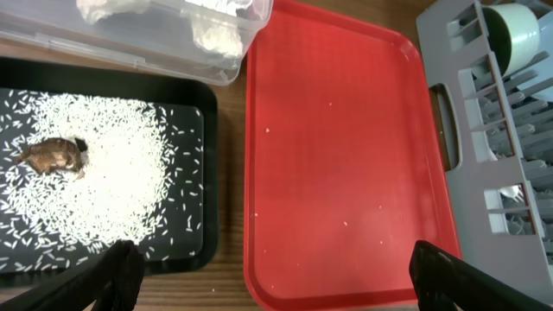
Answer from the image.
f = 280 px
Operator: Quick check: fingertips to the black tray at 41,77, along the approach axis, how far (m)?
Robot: Approximately 0.194 metres
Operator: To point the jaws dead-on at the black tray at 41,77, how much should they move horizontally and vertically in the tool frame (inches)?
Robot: Left: 8.7 inches, up: 1.0 inches
